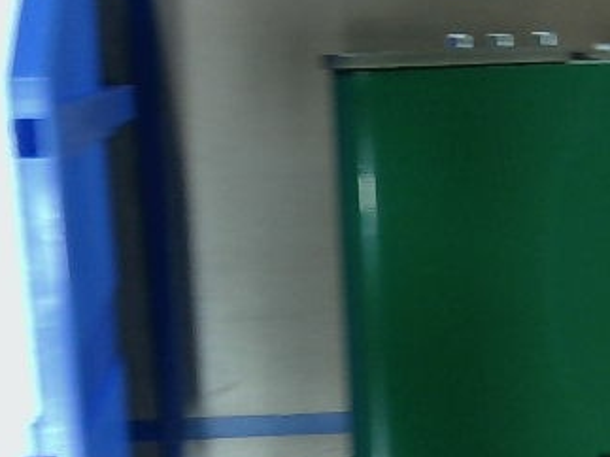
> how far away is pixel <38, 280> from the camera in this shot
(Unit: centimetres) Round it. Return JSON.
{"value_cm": 24}
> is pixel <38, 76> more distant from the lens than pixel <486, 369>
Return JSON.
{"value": false}
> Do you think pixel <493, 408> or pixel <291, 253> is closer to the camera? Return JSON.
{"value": "pixel <493, 408>"}
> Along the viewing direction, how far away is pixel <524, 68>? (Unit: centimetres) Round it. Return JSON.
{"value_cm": 30}
